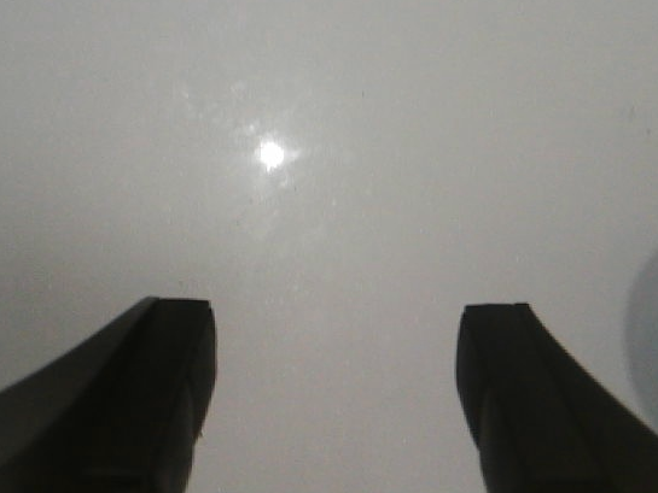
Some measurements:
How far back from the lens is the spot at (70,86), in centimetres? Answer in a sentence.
The spot at (70,86) sits 42.5 cm from the camera.
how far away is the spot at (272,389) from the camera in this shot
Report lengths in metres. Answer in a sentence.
Seen from the camera, the spot at (272,389) lies at a depth of 0.352 m.
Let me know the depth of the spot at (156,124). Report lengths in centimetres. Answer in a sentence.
The spot at (156,124) has a depth from the camera of 41.3 cm.
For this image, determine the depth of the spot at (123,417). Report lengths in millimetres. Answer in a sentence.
Measured from the camera, the spot at (123,417) is 84 mm away.
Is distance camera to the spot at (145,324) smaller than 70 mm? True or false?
false
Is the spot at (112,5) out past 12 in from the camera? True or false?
true
